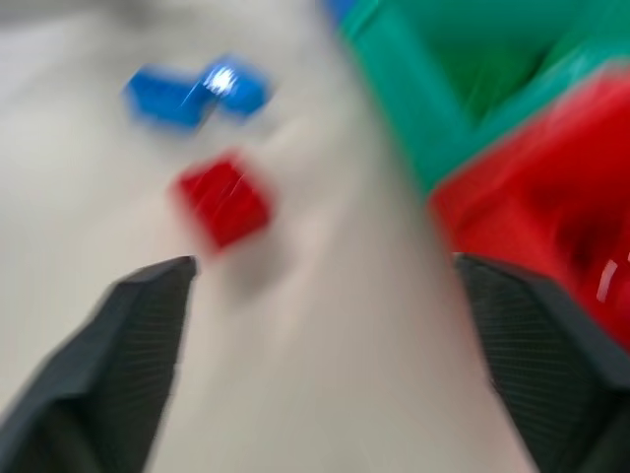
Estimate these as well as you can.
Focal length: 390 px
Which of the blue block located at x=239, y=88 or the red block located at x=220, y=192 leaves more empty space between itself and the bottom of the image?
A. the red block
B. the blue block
B
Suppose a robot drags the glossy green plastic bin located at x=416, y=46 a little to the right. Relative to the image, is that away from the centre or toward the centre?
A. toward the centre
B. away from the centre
B
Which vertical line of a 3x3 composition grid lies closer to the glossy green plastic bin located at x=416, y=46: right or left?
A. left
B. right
B
